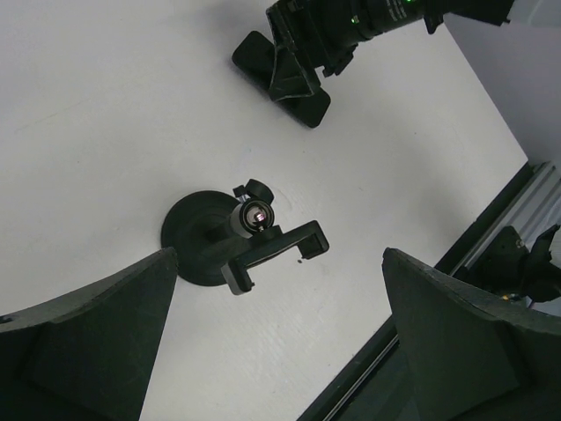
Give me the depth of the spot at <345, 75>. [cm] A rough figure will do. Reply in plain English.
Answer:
In this image, the depth of the spot at <345, 75> is roughly 54 cm.
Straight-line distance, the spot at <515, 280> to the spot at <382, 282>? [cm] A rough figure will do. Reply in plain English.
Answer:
The spot at <515, 280> and the spot at <382, 282> sit about 20 cm from each other.
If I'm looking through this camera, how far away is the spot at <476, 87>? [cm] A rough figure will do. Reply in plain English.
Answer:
The camera sees the spot at <476, 87> at a depth of 65 cm.
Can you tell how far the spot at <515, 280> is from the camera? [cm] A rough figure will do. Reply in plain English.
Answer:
Looking through the camera, the spot at <515, 280> is about 50 cm away.
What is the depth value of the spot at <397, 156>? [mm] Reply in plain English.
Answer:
In this image, the depth of the spot at <397, 156> is roughly 545 mm.
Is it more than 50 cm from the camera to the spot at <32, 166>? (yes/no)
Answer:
No
